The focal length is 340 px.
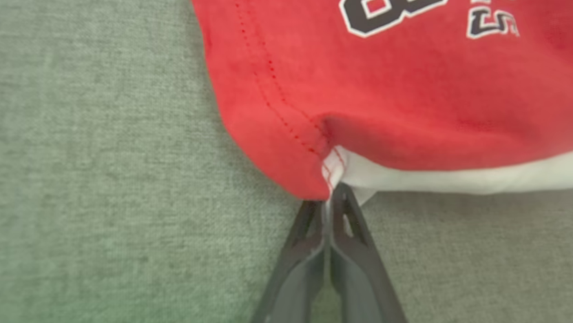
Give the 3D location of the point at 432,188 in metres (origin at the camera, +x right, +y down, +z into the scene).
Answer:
(0.045, 0.008, 0.099)

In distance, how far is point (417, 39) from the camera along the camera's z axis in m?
0.10

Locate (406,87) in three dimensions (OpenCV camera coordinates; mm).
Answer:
(36, -22, 99)

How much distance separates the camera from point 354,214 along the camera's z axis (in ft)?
0.30

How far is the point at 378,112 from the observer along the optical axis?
0.314 feet

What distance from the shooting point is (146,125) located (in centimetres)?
10.4

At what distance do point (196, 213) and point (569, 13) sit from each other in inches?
5.89

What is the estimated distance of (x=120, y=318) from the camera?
0.08 meters

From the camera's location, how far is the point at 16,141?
3.73 inches

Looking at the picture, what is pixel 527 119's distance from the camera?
0.301ft

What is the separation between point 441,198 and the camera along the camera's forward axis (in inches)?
4.46

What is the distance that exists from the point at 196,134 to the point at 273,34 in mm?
39

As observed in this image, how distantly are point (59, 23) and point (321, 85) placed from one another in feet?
0.29

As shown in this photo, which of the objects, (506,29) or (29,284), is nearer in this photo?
(29,284)

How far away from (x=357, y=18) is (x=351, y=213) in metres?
0.06

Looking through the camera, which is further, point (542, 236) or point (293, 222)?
point (542, 236)

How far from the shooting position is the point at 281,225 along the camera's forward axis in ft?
0.32

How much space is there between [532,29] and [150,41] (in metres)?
0.13

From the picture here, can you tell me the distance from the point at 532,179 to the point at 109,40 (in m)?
0.14

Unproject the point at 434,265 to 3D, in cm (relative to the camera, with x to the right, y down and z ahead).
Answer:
(4.7, 3.3, 10.0)

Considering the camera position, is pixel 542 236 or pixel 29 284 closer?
pixel 29 284
